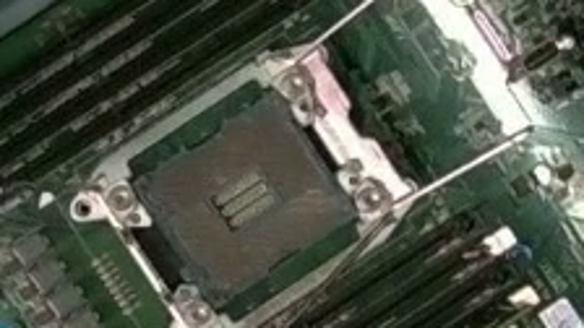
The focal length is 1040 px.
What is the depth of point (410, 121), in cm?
35.3
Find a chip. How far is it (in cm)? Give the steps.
Location: (246, 201)
Opposite edges: (164, 258), (318, 155)
Size in the image = sqrt((318 - 164)^2 + (258 - 155)^2) = 185 px
Real size ≈ 6.2 cm
Distance = focal length * real size / size in the image = 1040 * 6.2 / 185 = 34.9 cm
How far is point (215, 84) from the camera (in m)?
0.351
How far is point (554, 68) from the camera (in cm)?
35.4
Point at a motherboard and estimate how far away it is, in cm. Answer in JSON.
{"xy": [327, 188], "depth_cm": 34.8}
